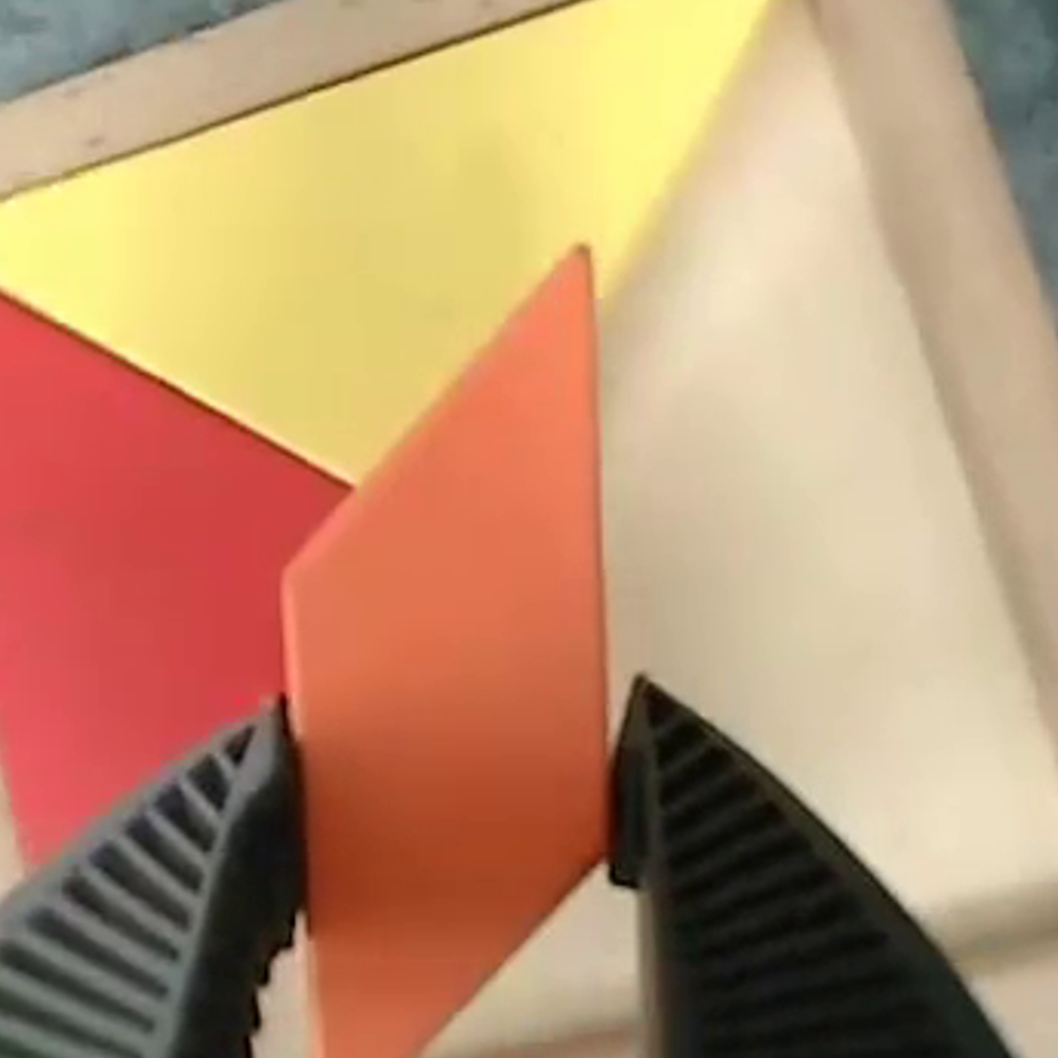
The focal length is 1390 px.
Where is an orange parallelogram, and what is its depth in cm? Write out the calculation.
Location: (441, 693)
Opposite edges: (287, 703), (607, 692)
Size in pixels = sqrt((607 - 287)^2 + (703 - 692)^2) = 320 px
Physical size ≈ 2.7 cm
Distance = focal length * physical size / size in pixels = 1390 * 2.7 / 320 = 11.7 cm
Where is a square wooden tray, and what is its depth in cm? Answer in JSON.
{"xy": [395, 10], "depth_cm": 15.5}
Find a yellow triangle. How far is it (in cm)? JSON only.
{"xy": [302, 262], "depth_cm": 15.1}
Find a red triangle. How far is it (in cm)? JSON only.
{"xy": [103, 570], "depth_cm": 15.1}
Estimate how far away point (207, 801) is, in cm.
11.1
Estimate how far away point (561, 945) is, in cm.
14.9
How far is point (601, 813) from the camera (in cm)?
11.9
